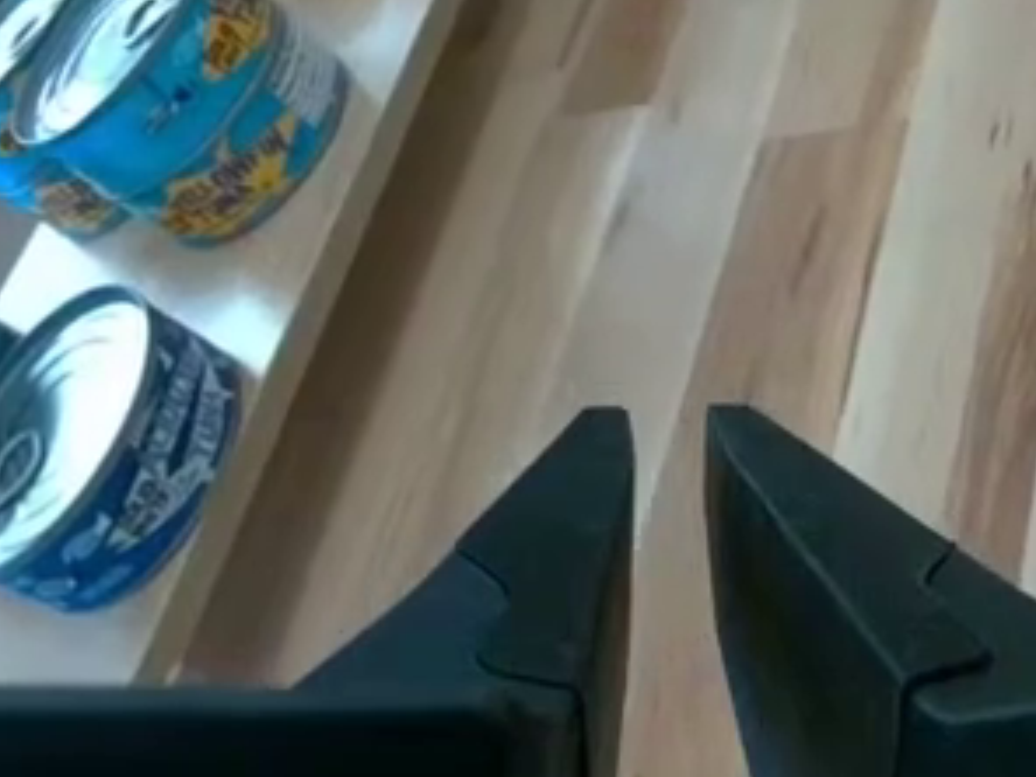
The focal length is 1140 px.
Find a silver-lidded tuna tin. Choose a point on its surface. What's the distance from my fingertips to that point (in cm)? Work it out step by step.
Where the fingertips would meet: at (679, 466), depth ≈ 11.0 cm
Silver-lidded tuna tin: at (89, 453), depth ≈ 27.6 cm
Ahead = object depth - fingertip depth = 27.6 - 11.0 = 16.6 cm
Right of the fingertips ≈ -12.9 cm
Down from the fingertips ≈ 2.6 cm
Straight-line distance = √(ahead² + right² + down²) = √(16.6² + (-12.9)² + 2.6²) = 21.2 cm
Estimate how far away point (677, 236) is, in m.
0.32
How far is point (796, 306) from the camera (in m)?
0.28
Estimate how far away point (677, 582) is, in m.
0.26
